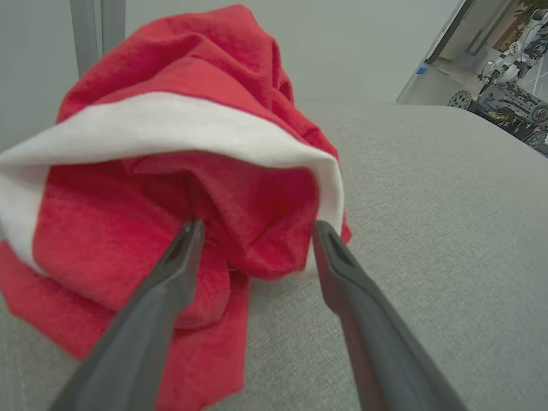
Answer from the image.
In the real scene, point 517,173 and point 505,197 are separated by 13.6 cm, point to point.
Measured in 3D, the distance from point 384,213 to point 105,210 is 24.5 cm.
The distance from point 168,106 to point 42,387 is 15.6 cm.
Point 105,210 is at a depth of 9.9 cm.
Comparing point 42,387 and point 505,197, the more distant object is point 505,197.
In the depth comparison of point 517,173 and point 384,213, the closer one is point 384,213.
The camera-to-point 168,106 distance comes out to 8.8 cm.
